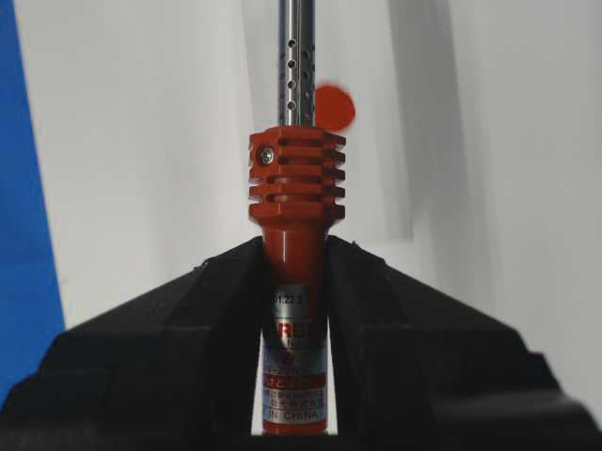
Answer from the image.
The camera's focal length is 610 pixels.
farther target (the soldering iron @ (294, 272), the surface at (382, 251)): The surface at (382, 251).
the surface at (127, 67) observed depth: 23.3 cm.
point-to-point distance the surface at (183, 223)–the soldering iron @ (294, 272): 10.4 cm.
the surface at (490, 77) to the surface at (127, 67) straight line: 13.9 cm.
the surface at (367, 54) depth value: 22.3 cm.
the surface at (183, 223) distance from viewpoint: 24.0 cm.
